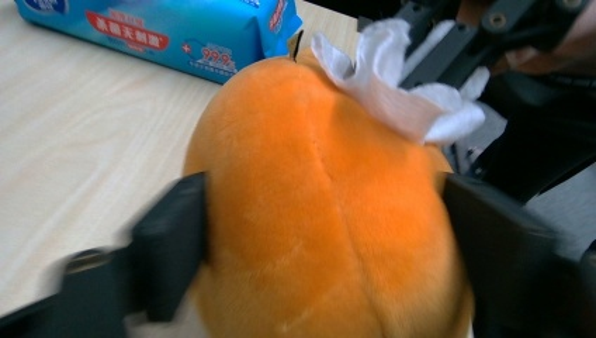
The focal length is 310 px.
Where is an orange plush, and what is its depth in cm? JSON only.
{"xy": [333, 264], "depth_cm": 7.2}
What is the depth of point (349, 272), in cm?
7.1
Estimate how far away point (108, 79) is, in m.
0.223
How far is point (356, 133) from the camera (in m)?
0.083
